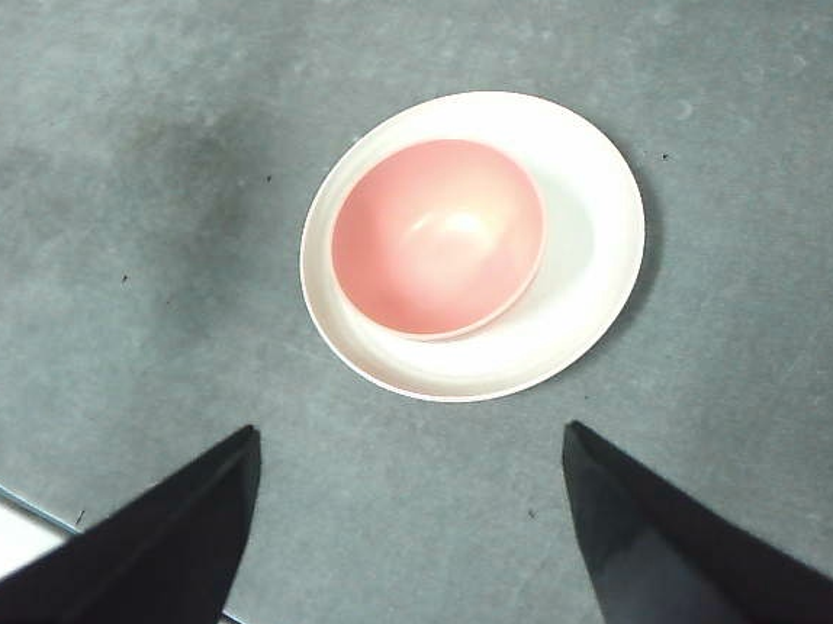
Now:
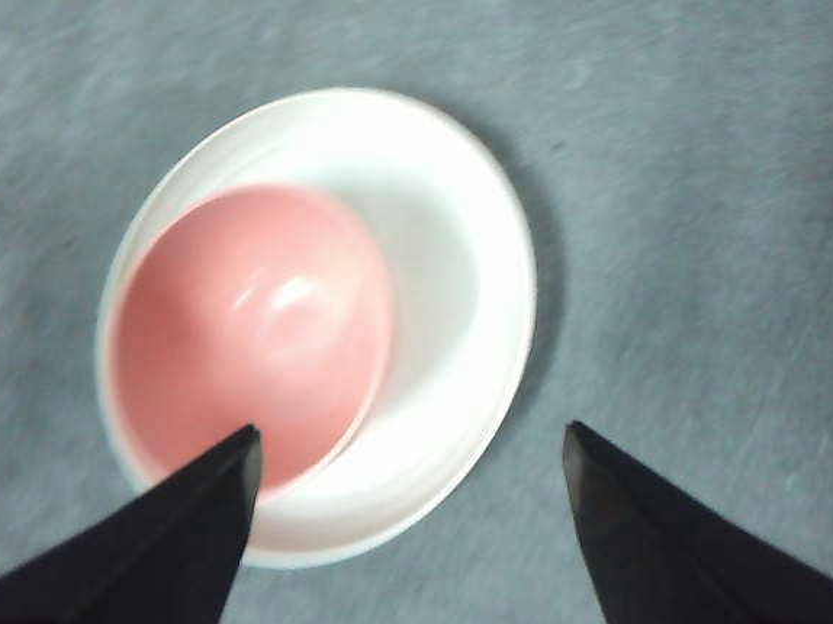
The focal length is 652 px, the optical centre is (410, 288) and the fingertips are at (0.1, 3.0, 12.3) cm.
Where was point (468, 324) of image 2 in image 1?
[585, 265]
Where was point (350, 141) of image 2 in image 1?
[507, 130]
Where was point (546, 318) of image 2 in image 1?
[645, 270]
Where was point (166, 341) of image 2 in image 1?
[363, 240]
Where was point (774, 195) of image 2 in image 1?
[823, 209]
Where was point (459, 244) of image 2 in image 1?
[584, 210]
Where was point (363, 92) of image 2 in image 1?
[524, 96]
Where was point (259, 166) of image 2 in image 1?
[441, 133]
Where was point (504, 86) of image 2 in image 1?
[627, 111]
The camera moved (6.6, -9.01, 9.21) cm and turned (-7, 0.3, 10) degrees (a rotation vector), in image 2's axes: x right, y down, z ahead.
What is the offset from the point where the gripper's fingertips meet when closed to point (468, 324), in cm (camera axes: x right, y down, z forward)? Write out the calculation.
Match in image 1: (585, 265)
Lens distortion: small
Without the rotation = (585, 265) rotated by (7, -0.3, -10) degrees = (570, 155)
Parallax in y = 155 - 324 = -169 px
Pixels from centre = 155 - 288 = -133 px
Depth = (focal length * move down - pixels from centre * move ahead) / parallax = (652 * (-9.01) - (-133) * 9.21) / (-169) = (-5874.52 - (-1224.93)) / (-169) = -4649.59 / (-169) = 27.5 cm
Right of the camera = (x - centre x) * depth / focal length = (468 - 410) * 27.5 / 652 = 2.4 cm
Down from the camera = (y - centre y) * depth / focal length = (324 - 288) * 27.5 / 652 = 1.5 cm
From the fingertips = (right, down, depth) - fingertips = (2.4, 1.5, 27.5) - (0.1, 3.0, 12.3) = (2.3, -1.5, 15.2) cm
Is that point where the fingertips would close? no
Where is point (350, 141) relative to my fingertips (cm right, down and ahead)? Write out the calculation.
Match in image 1: (507, 130)
Lens distortion: small
Without the rotation = (507, 130) rotated by (7, -0.3, -10) degrees = (470, 28)
Parallax in x = 470 - 350 = 120 px
Pixels from centre = 470 - 410 = 60 px
Depth = (focal length * move right - pixels from centre * move ahead) / parallax = (652 * 6.6 - 60 * 9.21) / 120 = (4303.2 - 552.6) / 120 = 3750.6 / 120 = 31.3 cm
Right of the camera = (x - centre x) * depth / focal length = (350 - 410) * 31.3 / 652 = -2.9 cm
Down from the camera = (y - centre y) * depth / focal length = (141 - 288) * 31.3 / 652 = -7.1 cm
From the fingertips = (right, down, depth) - fingertips = (-2.9, -7.1, 31.3) - (0.1, 3.0, 12.3) = (-3.0, -10.1, 19.0) cm
Is that point where the fingertips would close? no
